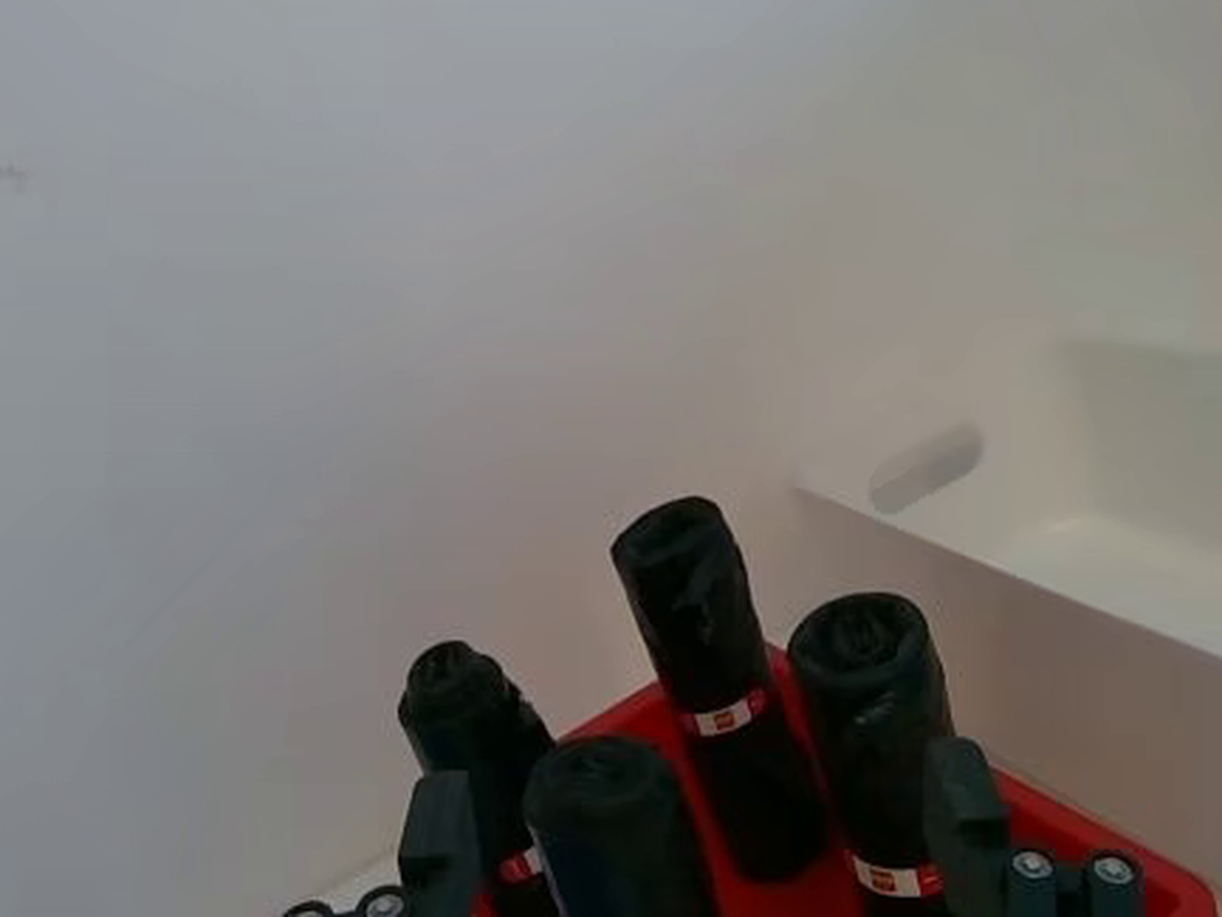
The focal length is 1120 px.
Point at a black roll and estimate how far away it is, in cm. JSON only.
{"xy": [678, 557], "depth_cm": 39.0}
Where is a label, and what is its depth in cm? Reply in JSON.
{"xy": [715, 723], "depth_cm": 41.4}
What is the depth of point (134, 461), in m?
0.452
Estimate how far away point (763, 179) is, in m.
0.572
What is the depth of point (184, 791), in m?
0.486
